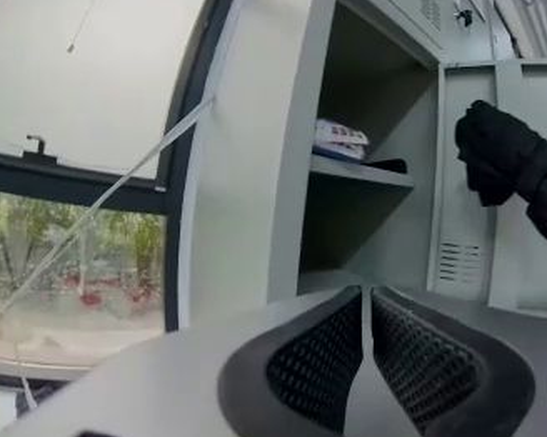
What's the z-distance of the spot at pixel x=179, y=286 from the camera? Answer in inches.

32.9 in

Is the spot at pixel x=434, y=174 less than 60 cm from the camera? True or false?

True

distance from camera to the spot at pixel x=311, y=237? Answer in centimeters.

65.2 cm

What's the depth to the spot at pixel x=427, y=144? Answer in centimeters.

36.0 cm

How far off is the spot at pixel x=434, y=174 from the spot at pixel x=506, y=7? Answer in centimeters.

529.7 cm

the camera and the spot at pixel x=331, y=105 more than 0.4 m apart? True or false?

True

